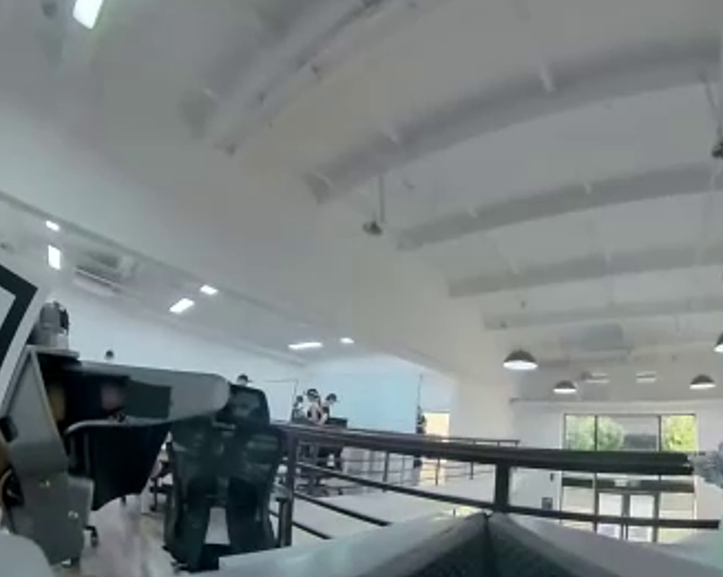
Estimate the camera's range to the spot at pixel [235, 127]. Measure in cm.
323.7 centimeters
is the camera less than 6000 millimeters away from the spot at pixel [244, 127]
yes
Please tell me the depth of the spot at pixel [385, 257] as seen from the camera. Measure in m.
4.914 meters
